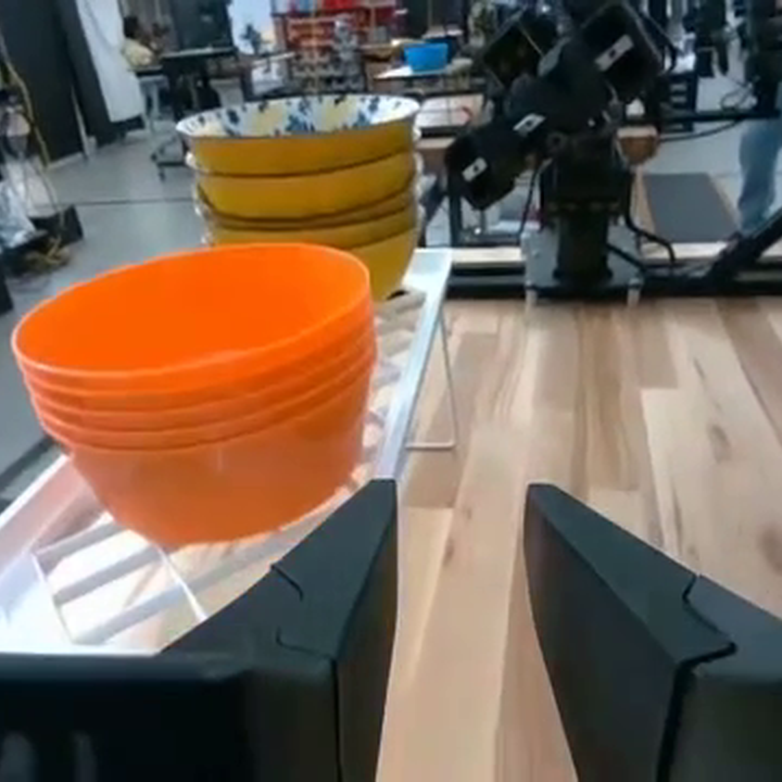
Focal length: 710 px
**What horizontal-and-vertical displacement aligns the gripper with the top floral bowl at (309,140)? Report lengths in cm.**
Jog 5.5 cm to the left and 5.6 cm up.

**Say how far the tool tip is from the orange bowl at (198,322). Report lengths in cm.**
Around 21.3 cm, I'd say.

**Quick one: depth of the top floral bowl at (309,140)? Report lengths in cm.**
30.9 cm.

